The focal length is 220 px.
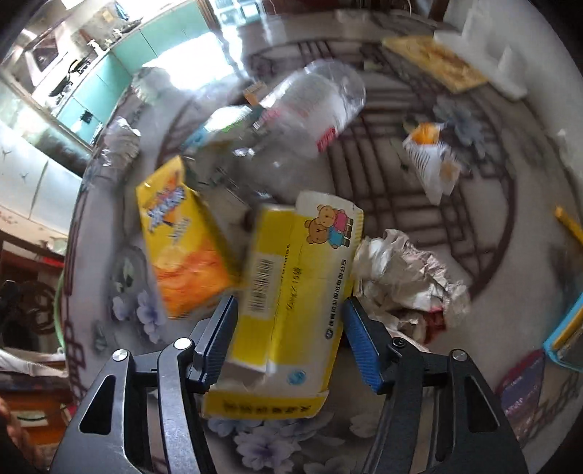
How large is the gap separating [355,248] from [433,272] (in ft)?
0.16

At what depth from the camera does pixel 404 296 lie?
0.11 meters

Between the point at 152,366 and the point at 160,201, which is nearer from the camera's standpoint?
the point at 152,366

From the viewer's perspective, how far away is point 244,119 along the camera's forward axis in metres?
0.11

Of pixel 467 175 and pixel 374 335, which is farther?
pixel 467 175

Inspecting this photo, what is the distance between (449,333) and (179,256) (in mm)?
215

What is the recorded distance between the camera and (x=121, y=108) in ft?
1.06

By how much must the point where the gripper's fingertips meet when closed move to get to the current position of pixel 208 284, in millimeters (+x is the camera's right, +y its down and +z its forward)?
(-53, -7, 9)

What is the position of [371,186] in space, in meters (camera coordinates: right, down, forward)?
(0.070, -0.044, 0.176)

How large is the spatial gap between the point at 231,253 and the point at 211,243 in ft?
0.07

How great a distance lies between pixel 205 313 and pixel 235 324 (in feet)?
0.19

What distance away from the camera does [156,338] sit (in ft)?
0.57

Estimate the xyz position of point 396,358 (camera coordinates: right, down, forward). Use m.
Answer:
(0.040, 0.044, 0.067)

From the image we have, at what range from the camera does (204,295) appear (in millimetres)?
137

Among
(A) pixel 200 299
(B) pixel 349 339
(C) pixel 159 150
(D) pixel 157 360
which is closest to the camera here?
(D) pixel 157 360

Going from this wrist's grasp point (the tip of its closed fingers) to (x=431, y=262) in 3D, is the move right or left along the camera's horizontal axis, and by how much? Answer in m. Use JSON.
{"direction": "right", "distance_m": 0.083}

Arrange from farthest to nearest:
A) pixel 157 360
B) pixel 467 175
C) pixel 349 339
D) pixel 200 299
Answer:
pixel 467 175 > pixel 200 299 > pixel 349 339 > pixel 157 360

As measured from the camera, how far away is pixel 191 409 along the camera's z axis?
0.05 metres

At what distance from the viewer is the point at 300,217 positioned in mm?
125

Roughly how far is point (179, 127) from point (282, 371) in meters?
0.30

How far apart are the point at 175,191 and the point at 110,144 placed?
0.574ft

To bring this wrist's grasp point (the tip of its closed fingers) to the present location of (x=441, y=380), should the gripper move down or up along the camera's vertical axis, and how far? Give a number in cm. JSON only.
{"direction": "down", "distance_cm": 1.7}

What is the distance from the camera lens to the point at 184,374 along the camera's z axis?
60 mm

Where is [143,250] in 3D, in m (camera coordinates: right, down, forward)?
(-0.152, 0.012, 0.201)

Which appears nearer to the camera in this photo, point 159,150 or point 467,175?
point 467,175

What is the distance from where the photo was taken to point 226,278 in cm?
13.8

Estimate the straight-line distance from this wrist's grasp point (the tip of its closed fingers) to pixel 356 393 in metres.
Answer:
0.09
